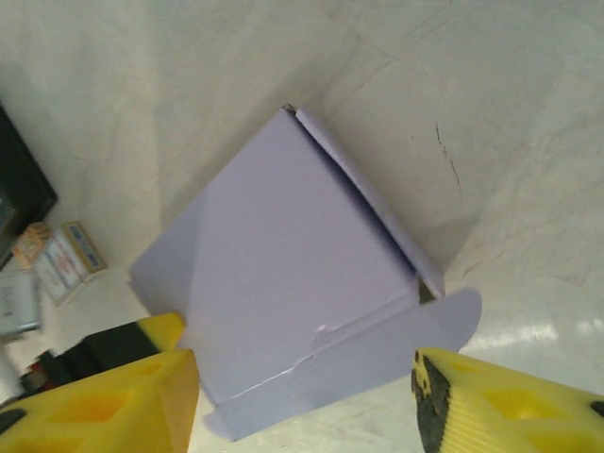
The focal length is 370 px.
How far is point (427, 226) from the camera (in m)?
0.223
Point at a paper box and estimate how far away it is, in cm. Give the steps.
Location: (284, 265)
Edge pixels: (195, 199), (370, 389)
Size in the image = √((370 − 195)² + (389 − 199)²) = 258 px
Physical size ≈ 17.0 cm
Distance = focal length × physical size / size in the image = 370 × 17.0 / 258 = 24.4 cm
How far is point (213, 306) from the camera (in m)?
0.272
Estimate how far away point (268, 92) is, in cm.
24.7
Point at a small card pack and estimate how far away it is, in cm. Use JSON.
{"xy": [71, 260], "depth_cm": 36.3}
